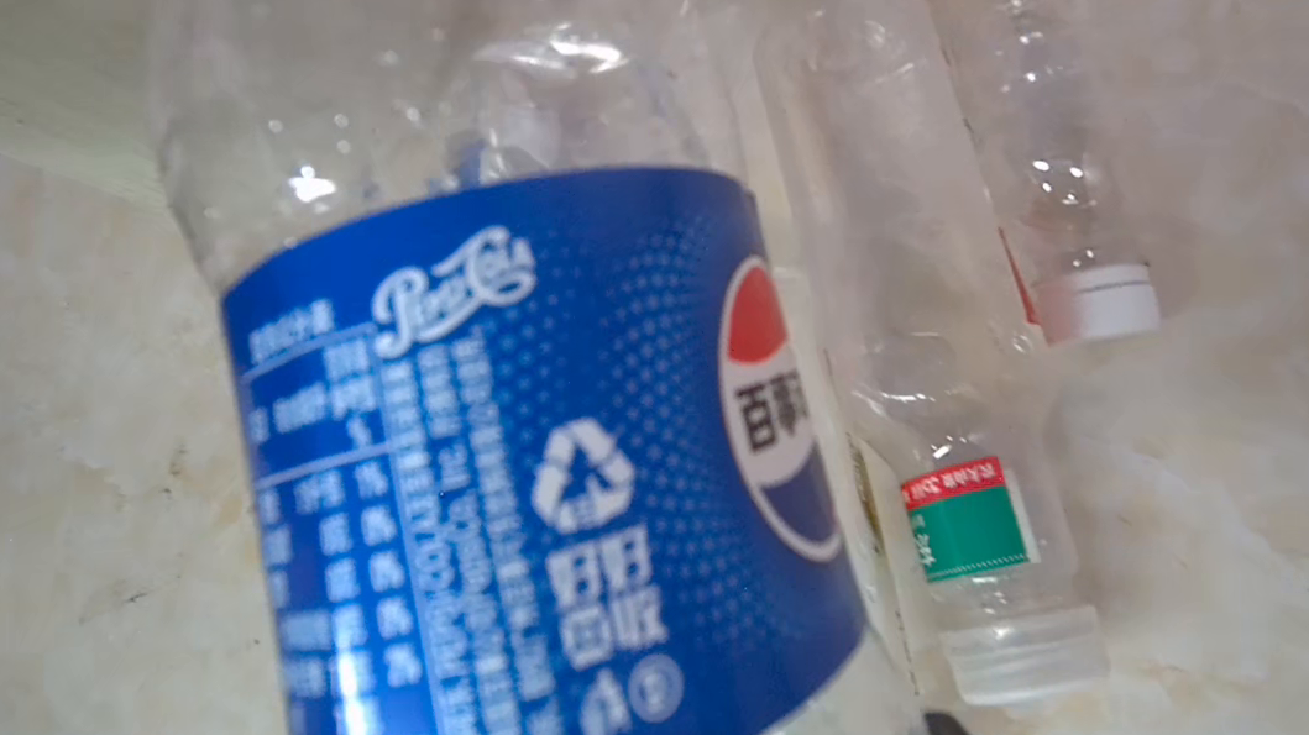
To centre the green-and-white label located at x=963, y=503 by trimming the frame, which side should I trim, left or right?
1. right 2. left
Answer: 2
Which side of the squarish bottle located at x=567, y=693, right or left in the camera view, faces away from the green-and-white label located at x=963, y=503?
1. left 2. right
Answer: 1
